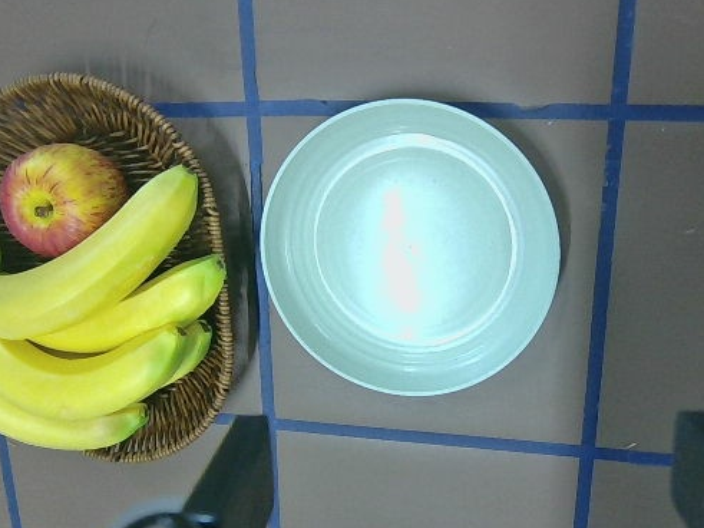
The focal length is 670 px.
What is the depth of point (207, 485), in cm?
11.4
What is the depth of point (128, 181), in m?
0.463
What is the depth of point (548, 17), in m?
0.408
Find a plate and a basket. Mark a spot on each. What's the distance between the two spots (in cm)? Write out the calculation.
Plate: pixel (409, 244), depth ≈ 45.2 cm
Basket: pixel (56, 108), depth ≈ 45.0 cm
Offset in the image plane ≈ 25.4 cm
Depth offset = 45.2 − 45.0 = 0.2 cm
Distance = √(offset in the image plane² + depth offset²) = √(25.4² + 0.2²) = 25.4 cm
